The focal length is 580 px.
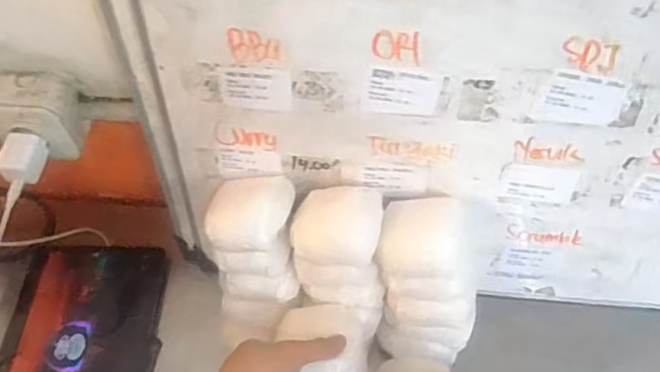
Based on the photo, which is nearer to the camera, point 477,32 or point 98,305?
point 477,32

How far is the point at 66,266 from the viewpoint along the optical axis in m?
0.685

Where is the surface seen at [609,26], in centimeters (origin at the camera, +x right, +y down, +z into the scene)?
(19.4, -11.1, 42.6)

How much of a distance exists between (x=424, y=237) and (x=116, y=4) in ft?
1.050

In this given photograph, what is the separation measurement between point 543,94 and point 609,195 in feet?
0.442

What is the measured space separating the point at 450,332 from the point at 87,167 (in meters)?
0.506

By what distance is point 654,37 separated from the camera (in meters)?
0.428

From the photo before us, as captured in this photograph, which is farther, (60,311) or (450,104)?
(60,311)

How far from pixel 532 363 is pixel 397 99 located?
391 millimetres

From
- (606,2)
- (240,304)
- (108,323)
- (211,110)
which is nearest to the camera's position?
(606,2)

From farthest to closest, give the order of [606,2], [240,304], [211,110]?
[240,304] → [211,110] → [606,2]

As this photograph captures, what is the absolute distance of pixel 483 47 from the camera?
17.55 inches

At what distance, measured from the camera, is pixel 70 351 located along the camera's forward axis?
62.2 centimetres

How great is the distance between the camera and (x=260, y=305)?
0.588m

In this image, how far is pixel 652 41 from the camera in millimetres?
430

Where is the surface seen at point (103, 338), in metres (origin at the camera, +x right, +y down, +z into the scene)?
(-0.257, 0.172, 0.640)

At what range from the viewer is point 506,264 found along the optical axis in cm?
62.4

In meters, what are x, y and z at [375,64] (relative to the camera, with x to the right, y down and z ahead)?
(0.035, -0.095, 0.467)

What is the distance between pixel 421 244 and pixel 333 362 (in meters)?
0.132

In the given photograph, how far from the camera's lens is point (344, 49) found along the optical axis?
0.461 m

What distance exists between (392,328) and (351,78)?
26.3cm

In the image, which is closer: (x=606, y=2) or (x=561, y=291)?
(x=606, y=2)

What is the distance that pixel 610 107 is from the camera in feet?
1.543
